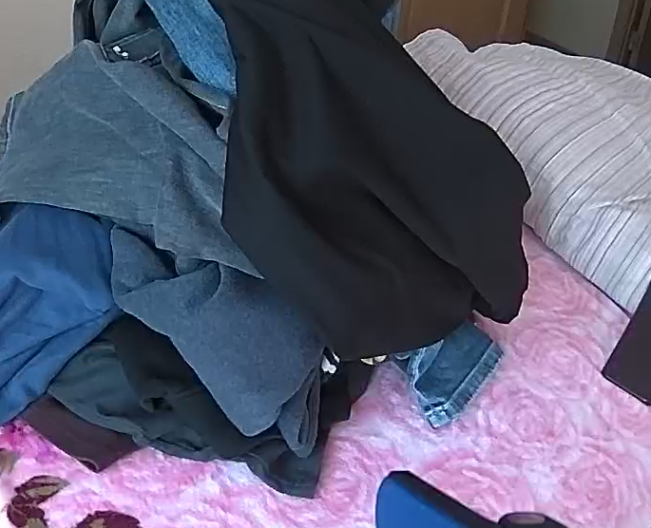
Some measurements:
Operator: Now find how far the spot at [29, 283] is from the black garment near [354, 136]. A rough figure will do. Reply in plain English.
Robot: approx 24 centimeters
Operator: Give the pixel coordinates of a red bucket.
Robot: I don't see the red bucket anywhere in the frame.
Operator: What's the distance to the spot at [164, 204] from the camera position? A rough figure will do. Reply in plain English.
Robot: Roughly 43 centimeters.
Operator: Please give distance of the spot at [632, 159] from the pink floral blanket near [591, 459]. A rough figure will do. Reply in plain English.
Robot: ~38 centimeters
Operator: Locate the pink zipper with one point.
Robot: There isn't a pink zipper in this view.
